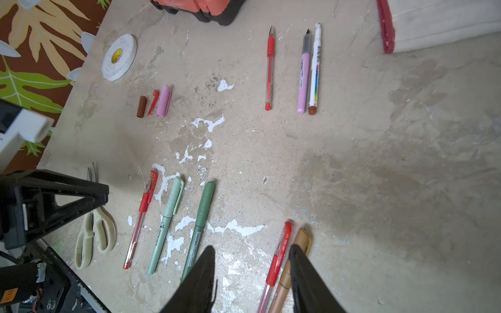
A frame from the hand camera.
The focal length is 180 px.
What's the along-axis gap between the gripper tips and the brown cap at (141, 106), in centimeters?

30.5 cm

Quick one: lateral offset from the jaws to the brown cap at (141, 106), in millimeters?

218 mm to the left

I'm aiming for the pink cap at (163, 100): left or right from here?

left

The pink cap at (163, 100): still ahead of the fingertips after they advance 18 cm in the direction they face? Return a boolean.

true

